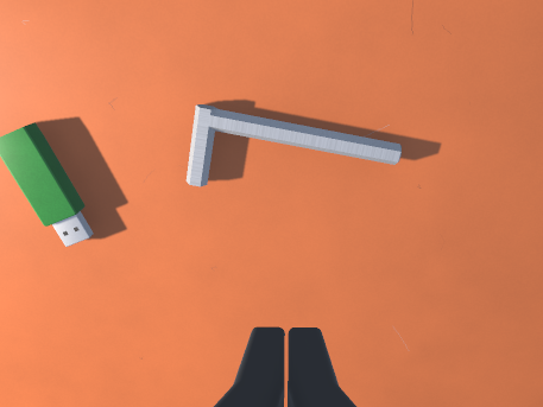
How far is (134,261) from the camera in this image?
0.219 m

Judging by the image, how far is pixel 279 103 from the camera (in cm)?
19.1

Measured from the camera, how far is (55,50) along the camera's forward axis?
0.187m

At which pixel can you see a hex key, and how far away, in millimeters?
(276,133), 187 millimeters

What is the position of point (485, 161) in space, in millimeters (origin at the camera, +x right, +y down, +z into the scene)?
(89, -17, 196)

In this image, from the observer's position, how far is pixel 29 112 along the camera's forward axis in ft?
0.644

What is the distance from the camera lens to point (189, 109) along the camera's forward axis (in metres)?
0.193

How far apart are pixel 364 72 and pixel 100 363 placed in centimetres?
18.5

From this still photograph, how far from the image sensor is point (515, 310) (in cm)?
22.0

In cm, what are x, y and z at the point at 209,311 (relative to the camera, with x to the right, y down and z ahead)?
(-2.9, 5.1, 22.7)

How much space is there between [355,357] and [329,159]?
0.101m

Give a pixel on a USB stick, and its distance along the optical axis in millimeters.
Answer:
[44, 182], 197 millimeters

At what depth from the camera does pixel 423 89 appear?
186mm

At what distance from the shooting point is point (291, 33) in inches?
7.13
